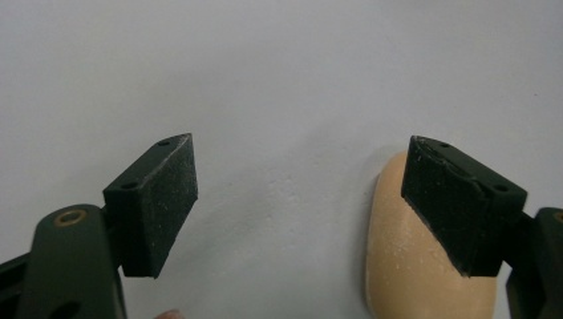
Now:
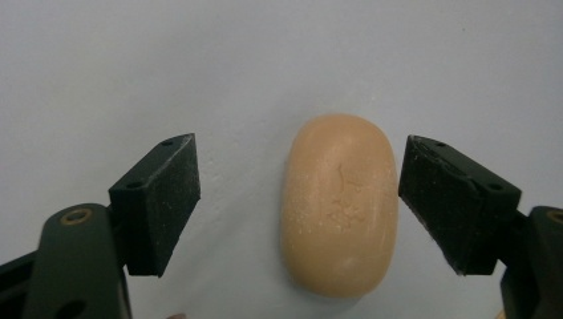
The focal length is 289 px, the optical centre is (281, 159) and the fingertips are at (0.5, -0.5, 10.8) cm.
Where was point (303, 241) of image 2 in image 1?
[401, 277]
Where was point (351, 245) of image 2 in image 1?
[459, 291]
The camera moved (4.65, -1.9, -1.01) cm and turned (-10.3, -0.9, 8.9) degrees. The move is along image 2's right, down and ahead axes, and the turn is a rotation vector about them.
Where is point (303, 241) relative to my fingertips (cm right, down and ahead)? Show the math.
Match in image 1: (401, 277)
Lens distortion: small
Without the rotation = (401, 277) rotated by (10.3, 0.9, -8.9) degrees = (413, 202)
Disparity in x = 413 - 303 = 110 px
Pixels from centre = 413 - 281 = 132 px
Depth = (focal length * move right - pixels from centre * move ahead) / disparity = (289 * 4.65 - 132 * (-1.01)) / 110 = (1343.85 - (-133.32)) / 110 = 1477.17 / 110 = 13.4 cm
Right of the camera = (x - centre x) * depth / focal length = (303 - 281) * 13.4 / 289 = 1.0 cm
Down from the camera = (y - centre y) * depth / focal length = (241 - 159) * 13.4 / 289 = 3.8 cm
Offset = (right, down, depth) - fingertips = (1.0, 3.8, 13.4) - (0.5, -0.5, 10.8) = (0.5, 4.3, 2.6) cm
Between the fingers? no
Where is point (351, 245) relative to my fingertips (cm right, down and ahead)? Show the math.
Match in image 1: (459, 291)
Lens distortion: small
Without the rotation = (459, 291) rotated by (10.3, 0.9, -8.9) degrees = (469, 206)
Disparity in x = 469 - 351 = 118 px
Pixels from centre = 469 - 281 = 188 px
Depth = (focal length * move right - pixels from centre * move ahead) / disparity = (289 * 4.65 - 188 * (-1.01)) / 118 = (1343.85 - (-189.88)) / 118 = 1533.73 / 118 = 13.0 cm
Right of the camera = (x - centre x) * depth / focal length = (351 - 281) * 13.0 / 289 = 3.1 cm
Down from the camera = (y - centre y) * depth / focal length = (245 - 159) * 13.0 / 289 = 3.9 cm
Offset = (right, down, depth) - fingertips = (3.1, 3.9, 13.0) - (0.5, -0.5, 10.8) = (2.6, 4.4, 2.2) cm
Between the fingers? no
